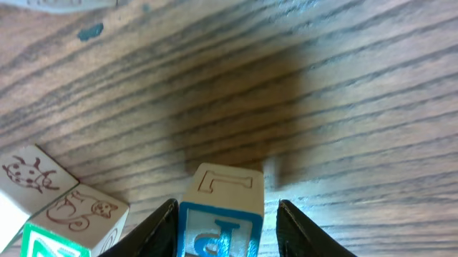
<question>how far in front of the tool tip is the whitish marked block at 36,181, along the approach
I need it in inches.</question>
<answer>0.5 inches</answer>
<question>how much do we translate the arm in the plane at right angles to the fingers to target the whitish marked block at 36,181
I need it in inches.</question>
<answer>left 3.4 inches, then up 0.2 inches</answer>
